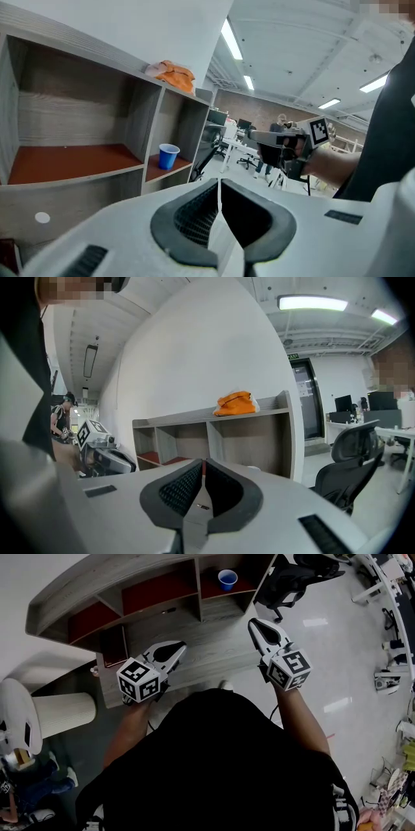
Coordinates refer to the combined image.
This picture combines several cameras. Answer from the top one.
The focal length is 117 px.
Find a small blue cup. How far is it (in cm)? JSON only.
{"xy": [168, 156], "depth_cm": 37.4}
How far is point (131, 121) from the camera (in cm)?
30.0
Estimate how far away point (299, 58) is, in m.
2.105
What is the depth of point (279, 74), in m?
3.155
